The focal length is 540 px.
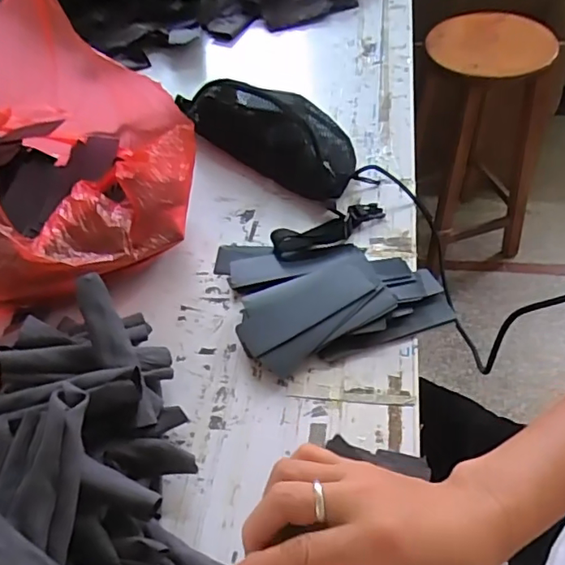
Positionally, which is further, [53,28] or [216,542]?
[53,28]

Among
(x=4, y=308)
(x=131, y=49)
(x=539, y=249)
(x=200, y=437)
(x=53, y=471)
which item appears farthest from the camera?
(x=539, y=249)

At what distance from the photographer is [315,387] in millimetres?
545

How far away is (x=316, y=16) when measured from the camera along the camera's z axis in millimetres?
1020

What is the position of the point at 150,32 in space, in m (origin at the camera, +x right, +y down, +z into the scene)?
(-0.238, -0.451, 0.994)

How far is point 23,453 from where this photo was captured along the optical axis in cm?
42.6

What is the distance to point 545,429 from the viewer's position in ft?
1.137

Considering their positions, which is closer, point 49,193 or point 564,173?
point 49,193

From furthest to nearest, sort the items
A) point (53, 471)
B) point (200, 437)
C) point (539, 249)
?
point (539, 249) > point (200, 437) > point (53, 471)

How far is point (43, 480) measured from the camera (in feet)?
1.311

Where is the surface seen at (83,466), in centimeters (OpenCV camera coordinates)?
(-15.4, 14.3, 42.0)

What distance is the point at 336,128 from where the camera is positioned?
0.775 metres

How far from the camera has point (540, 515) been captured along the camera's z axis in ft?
1.012

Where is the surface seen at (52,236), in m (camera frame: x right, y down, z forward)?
(-0.244, -0.048, 0.580)

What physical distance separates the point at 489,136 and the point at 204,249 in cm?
110.6

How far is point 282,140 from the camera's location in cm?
73.9

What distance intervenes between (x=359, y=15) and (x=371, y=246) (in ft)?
1.962

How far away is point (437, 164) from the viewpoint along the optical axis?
1591 mm

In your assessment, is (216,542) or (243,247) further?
(243,247)

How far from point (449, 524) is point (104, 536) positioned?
272mm

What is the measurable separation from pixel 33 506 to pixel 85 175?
472 mm

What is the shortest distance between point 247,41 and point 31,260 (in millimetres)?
649

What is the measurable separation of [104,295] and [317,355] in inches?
8.63
